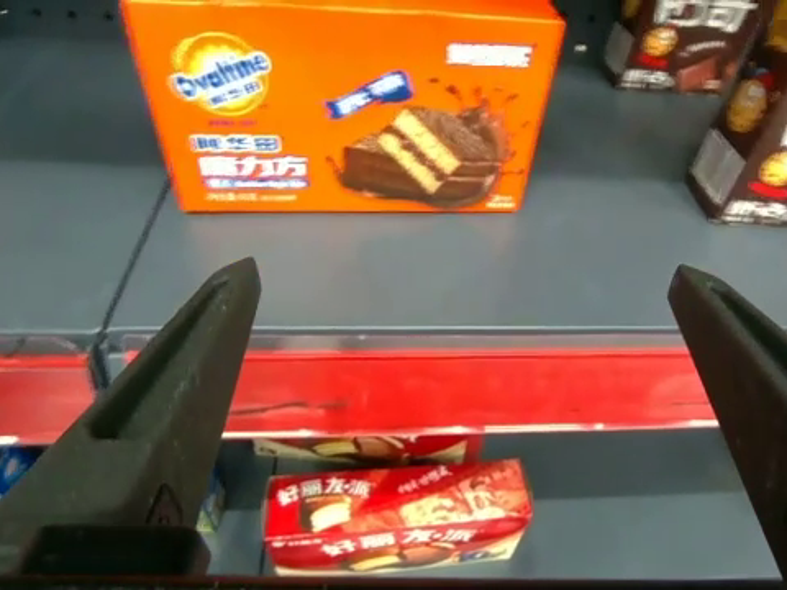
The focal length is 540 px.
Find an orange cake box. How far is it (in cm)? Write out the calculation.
Position in the image: (345, 99)
Edge pixels: (150, 105), (543, 105)
Apparent size = 543 - 150 = 393 px
Physical size ≈ 17.4 cm
Distance from the camera = focal length * physical size / apparent size = 540 * 17.4 / 393 = 23.9 cm
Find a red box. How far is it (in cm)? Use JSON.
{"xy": [399, 508], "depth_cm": 50.7}
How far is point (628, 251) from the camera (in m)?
0.280
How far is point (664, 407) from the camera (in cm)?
25.8
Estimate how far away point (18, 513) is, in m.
0.063
